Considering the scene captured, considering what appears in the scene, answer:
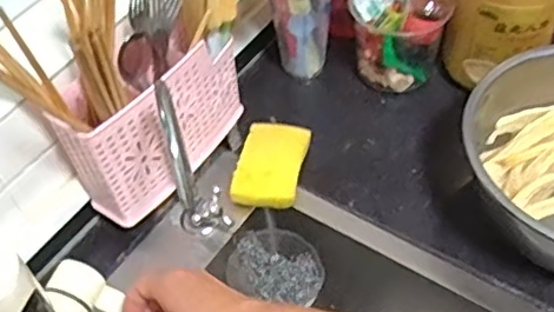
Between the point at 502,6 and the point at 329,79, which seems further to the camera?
the point at 329,79

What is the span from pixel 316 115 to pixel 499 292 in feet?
1.065

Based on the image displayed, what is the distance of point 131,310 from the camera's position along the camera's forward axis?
524mm

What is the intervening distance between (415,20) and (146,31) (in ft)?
0.939

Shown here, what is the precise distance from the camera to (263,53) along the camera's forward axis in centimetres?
80.6

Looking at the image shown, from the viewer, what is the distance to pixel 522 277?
61.2cm

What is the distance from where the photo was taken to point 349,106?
31.66 inches

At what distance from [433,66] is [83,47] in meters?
0.397

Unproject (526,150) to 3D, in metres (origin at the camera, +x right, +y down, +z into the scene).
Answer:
(0.248, -0.006, 0.655)

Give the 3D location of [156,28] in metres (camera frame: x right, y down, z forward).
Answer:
(-0.112, -0.117, 0.608)

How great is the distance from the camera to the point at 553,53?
663 mm

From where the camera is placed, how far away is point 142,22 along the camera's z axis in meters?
0.610

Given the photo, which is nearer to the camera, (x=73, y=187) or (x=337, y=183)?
(x=73, y=187)

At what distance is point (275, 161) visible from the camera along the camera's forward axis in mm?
678

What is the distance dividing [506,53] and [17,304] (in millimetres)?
518

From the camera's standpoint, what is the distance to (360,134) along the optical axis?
81.6 centimetres

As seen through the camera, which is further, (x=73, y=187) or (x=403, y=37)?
(x=403, y=37)

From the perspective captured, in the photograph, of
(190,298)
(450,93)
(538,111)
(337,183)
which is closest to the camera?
(190,298)

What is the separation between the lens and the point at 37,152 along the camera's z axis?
60.7 centimetres

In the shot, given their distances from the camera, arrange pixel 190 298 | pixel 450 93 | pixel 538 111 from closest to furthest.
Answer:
1. pixel 190 298
2. pixel 538 111
3. pixel 450 93

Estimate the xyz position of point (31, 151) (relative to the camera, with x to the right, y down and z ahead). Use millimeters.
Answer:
(-227, -4, 604)

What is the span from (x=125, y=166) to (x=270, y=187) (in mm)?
153

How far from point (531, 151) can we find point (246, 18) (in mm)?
357
